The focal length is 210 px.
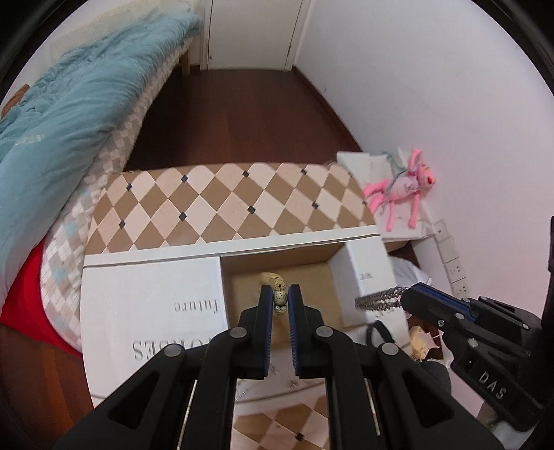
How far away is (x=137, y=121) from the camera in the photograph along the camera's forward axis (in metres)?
0.47

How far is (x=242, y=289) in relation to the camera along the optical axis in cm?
30.0

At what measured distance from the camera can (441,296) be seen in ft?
0.38

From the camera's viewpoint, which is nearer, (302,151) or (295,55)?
(302,151)

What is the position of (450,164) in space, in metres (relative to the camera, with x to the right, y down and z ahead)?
(0.663, -0.273, 0.587)

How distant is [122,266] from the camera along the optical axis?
27.4 centimetres

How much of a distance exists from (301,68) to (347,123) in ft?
3.28

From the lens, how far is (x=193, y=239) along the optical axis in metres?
0.32

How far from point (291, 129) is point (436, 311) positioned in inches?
51.97

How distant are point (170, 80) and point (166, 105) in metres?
0.54

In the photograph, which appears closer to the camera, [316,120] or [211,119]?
[211,119]

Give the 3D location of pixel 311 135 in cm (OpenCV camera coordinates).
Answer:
(20.8, -62.6, 122.6)

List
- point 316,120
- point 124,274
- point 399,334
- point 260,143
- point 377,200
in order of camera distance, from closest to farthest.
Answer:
point 124,274, point 399,334, point 377,200, point 260,143, point 316,120

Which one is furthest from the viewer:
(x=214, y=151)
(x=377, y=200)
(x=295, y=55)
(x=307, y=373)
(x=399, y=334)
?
(x=295, y=55)

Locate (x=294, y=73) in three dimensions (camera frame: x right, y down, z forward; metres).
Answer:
(0.158, -1.667, 1.730)

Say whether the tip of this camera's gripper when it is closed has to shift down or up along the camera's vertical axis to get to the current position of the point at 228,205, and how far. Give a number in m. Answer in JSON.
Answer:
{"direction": "up", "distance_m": 0.086}

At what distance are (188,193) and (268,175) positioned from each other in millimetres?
158

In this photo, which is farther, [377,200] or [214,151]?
[214,151]

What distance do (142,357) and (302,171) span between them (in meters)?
0.45

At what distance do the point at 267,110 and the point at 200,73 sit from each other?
94.8cm

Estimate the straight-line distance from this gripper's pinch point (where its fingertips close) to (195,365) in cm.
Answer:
7.3

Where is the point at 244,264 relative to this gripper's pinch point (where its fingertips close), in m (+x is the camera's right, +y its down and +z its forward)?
(-0.046, 0.005, 0.152)

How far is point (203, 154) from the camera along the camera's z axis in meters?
0.99

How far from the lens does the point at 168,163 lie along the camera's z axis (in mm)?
931

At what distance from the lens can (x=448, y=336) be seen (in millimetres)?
88

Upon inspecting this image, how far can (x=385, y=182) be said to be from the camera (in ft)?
2.63

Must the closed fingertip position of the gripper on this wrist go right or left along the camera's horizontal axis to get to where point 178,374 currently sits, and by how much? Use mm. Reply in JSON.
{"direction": "left", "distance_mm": 36}
